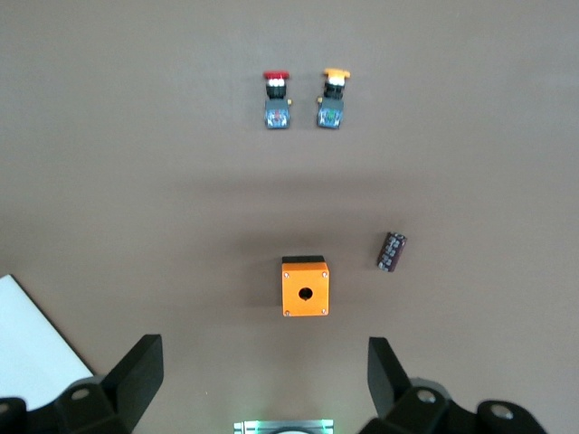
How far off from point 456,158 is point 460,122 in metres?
0.056

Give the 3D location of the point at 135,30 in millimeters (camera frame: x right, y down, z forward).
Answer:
(-222, -267, 492)

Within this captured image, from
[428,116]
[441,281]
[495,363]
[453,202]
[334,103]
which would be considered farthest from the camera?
[495,363]

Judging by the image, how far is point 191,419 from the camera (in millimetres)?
684

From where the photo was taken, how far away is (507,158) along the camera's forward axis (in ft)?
1.846

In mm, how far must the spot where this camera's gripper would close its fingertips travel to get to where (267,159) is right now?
416

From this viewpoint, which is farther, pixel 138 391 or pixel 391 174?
pixel 391 174

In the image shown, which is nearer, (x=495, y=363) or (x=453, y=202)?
(x=453, y=202)

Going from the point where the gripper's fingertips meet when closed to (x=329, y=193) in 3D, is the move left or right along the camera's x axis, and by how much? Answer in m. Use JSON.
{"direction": "right", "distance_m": 0.072}

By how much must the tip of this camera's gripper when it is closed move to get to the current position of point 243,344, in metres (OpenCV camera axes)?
(-0.077, 0.173, 0.477)

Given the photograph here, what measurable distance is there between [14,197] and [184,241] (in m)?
0.274

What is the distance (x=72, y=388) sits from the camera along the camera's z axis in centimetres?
12.2

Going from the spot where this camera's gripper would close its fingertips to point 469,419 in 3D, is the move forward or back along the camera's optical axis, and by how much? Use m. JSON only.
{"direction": "back", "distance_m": 0.063}

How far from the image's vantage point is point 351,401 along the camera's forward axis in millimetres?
686

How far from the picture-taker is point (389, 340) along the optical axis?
2.131 feet

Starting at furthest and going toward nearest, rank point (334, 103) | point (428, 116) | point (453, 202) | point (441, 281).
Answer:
point (441, 281) > point (453, 202) > point (428, 116) > point (334, 103)

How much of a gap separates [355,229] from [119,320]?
0.444 metres

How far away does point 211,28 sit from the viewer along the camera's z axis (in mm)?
495

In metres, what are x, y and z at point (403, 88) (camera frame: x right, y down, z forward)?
(0.170, -0.197, 0.527)

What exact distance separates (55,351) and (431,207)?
2.233ft

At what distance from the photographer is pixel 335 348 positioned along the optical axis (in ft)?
2.134

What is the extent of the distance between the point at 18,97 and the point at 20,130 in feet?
0.159

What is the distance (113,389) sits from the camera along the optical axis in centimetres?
11.3

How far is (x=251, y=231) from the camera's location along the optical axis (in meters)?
0.581

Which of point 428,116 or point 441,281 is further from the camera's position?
point 441,281

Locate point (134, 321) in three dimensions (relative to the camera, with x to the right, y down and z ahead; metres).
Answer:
(-0.280, 0.184, 0.619)

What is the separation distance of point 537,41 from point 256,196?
48.3 centimetres
